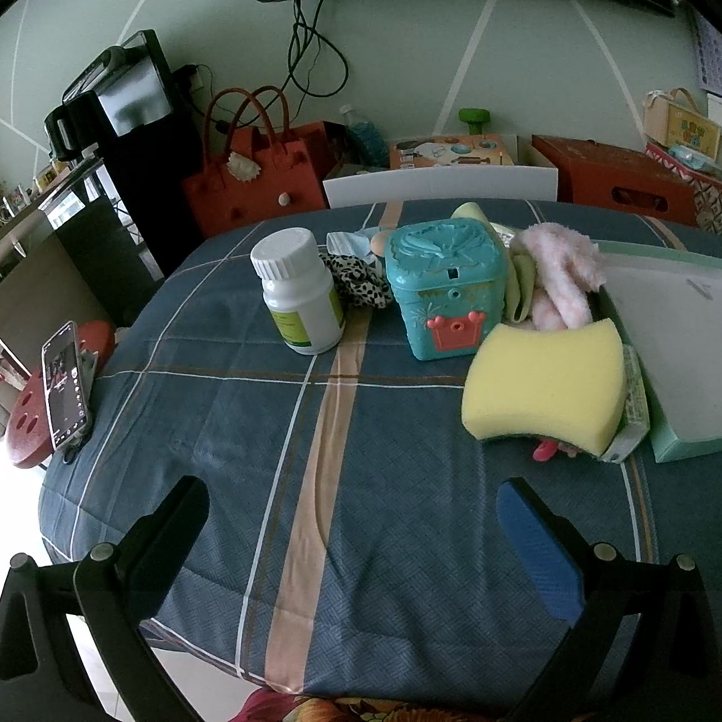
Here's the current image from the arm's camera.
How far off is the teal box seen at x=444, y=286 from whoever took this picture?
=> About 19.8 cm
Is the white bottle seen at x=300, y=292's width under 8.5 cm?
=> Yes
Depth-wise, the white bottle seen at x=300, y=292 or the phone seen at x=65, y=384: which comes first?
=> The white bottle
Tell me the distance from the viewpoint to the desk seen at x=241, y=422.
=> About 26.1 cm
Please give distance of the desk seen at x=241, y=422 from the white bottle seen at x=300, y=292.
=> About 11.2 cm
